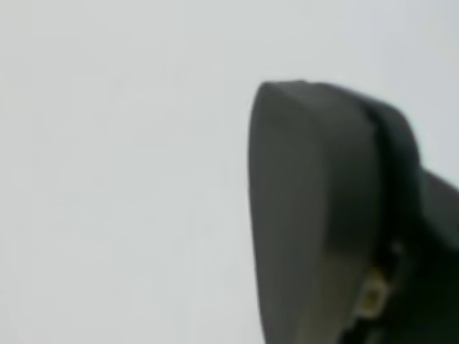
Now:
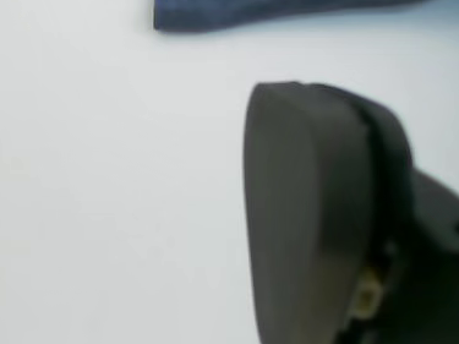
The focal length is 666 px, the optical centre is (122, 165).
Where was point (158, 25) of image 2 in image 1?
out of view
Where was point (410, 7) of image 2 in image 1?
out of view
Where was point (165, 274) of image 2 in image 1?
[171, 60]
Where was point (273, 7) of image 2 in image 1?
out of view
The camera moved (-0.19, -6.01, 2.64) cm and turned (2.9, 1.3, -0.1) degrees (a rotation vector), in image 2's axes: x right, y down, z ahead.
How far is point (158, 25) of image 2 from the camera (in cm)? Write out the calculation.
Match in image 1: out of view, so can't triangulate
Depth ≈ 25.0 cm
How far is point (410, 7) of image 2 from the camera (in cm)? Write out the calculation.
Match in image 1: out of view, so can't triangulate
Depth ≈ 23.3 cm
